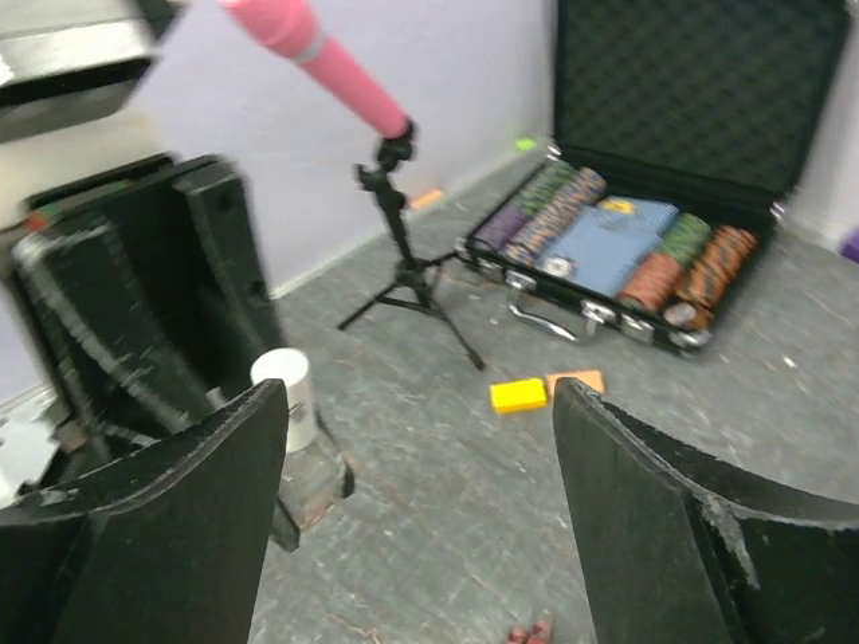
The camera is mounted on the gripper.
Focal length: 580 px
In gripper-forward terms, how far away is the yellow block near 518,396 from the tips? Answer: About 0.219 meters.
Under 0.2 meters from my fingertips to the small black tripod near 395,148? Write 1 for yes and 0 for no. Answer: 0
Check whether the yellow block near 518,396 lies right of the TCP. Write 1 for yes and 0 for no. Answer: 1
